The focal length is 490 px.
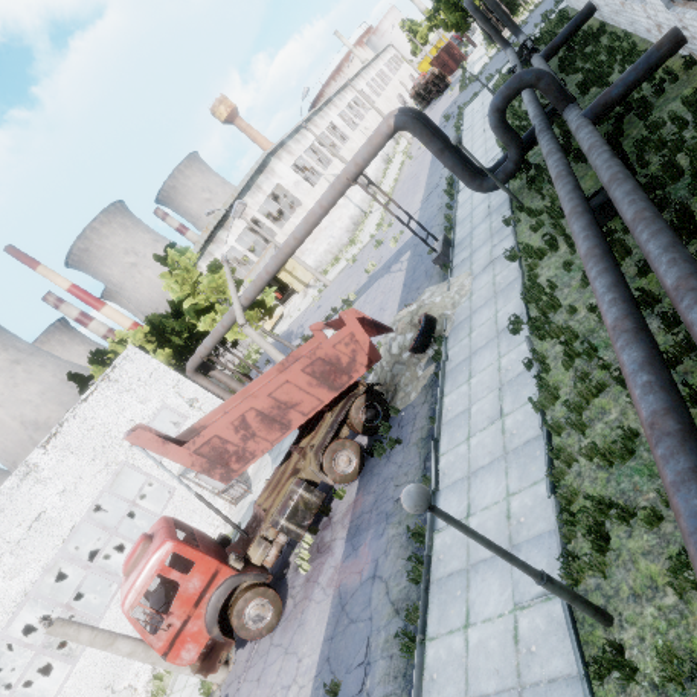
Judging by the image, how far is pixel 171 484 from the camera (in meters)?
22.2

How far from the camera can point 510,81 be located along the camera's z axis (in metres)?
14.8

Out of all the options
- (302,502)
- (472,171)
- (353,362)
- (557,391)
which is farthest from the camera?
(472,171)

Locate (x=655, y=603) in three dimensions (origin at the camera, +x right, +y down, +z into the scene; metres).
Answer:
(3.75, 3.09, 5.66)

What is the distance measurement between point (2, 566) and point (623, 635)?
1895 cm

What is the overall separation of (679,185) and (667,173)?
0.38m

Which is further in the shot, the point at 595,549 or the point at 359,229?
the point at 359,229

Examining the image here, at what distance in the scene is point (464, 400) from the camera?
12071 mm

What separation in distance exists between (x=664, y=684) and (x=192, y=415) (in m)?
22.3

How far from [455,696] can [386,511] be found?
4910 mm

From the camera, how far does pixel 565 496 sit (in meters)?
7.41

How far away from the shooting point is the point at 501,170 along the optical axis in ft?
54.4

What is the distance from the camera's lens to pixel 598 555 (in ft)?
21.4

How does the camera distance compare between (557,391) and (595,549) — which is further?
(557,391)

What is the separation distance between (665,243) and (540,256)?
5.73 m

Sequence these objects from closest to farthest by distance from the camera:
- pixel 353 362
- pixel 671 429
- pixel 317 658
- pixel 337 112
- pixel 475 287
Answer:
pixel 671 429
pixel 317 658
pixel 353 362
pixel 475 287
pixel 337 112

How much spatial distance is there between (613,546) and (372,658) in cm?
530

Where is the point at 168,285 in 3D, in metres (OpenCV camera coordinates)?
(-10.09, -3.65, 29.14)

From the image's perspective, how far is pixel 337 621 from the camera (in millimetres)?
11089

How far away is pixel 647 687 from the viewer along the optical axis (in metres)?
5.25

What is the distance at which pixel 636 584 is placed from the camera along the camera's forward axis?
5.96 m

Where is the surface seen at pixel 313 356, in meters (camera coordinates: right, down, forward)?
(-0.91, 0.19, 13.99)

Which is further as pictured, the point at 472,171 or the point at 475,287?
the point at 472,171
